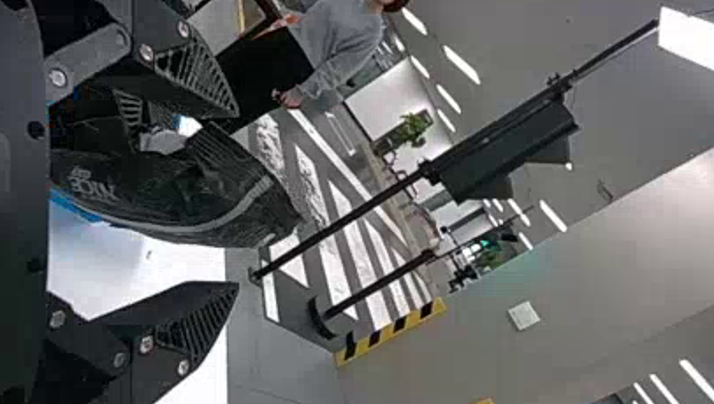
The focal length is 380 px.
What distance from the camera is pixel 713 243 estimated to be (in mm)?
1789

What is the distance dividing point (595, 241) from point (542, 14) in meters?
2.406

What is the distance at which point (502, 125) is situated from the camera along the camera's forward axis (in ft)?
6.291

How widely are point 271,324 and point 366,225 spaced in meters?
3.536

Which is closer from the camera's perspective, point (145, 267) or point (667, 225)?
point (145, 267)

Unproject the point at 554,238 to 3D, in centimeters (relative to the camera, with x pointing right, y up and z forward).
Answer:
(116.2, -21.2, 220.2)

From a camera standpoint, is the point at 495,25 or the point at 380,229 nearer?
the point at 495,25

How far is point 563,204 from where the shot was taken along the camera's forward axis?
18.951 ft

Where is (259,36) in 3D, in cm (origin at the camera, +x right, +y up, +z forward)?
(-52.4, 89.7, 205.4)

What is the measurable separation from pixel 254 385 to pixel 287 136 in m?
3.301

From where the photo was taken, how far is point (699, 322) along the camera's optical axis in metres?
1.776

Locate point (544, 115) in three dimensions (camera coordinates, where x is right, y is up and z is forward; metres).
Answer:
(0.933, 0.434, 1.860)

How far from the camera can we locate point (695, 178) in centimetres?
198.8

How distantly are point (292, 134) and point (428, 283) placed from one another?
3993mm

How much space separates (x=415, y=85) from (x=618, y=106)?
4.248 m

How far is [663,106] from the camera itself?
8.201 feet

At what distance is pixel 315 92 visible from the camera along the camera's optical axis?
203.1cm

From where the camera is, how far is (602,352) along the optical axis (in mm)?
1783

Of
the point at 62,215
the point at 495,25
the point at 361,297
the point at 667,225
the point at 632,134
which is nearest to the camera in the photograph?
the point at 62,215

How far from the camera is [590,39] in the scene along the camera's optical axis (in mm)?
2943

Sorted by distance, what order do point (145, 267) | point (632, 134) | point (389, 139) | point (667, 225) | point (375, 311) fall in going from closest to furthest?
point (145, 267)
point (667, 225)
point (632, 134)
point (375, 311)
point (389, 139)

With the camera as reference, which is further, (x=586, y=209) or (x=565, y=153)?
(x=586, y=209)

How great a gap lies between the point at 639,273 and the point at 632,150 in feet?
5.776
